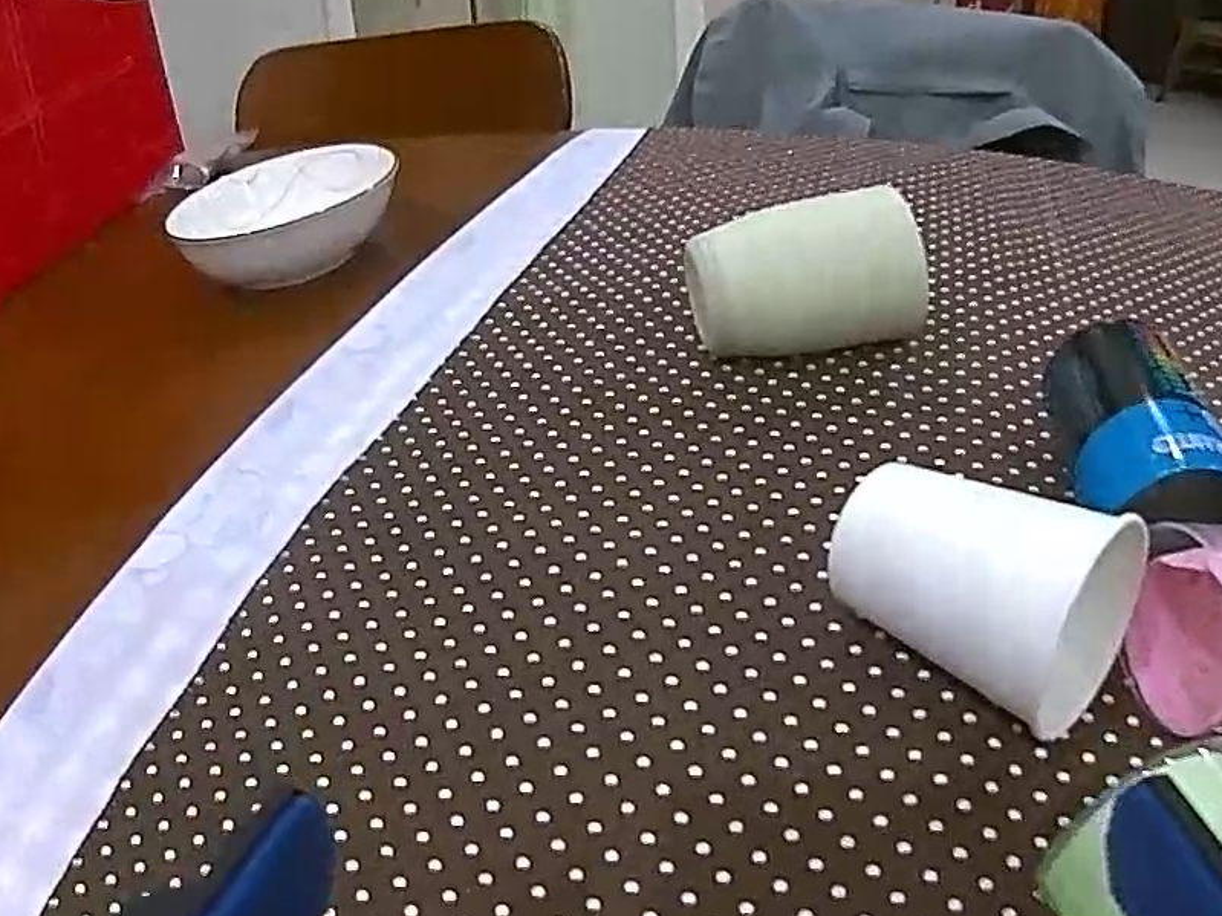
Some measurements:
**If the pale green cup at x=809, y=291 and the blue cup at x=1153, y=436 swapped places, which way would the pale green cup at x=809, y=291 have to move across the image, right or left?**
right

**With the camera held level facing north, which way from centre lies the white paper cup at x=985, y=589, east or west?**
east

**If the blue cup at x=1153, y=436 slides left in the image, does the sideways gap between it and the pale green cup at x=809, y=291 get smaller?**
yes

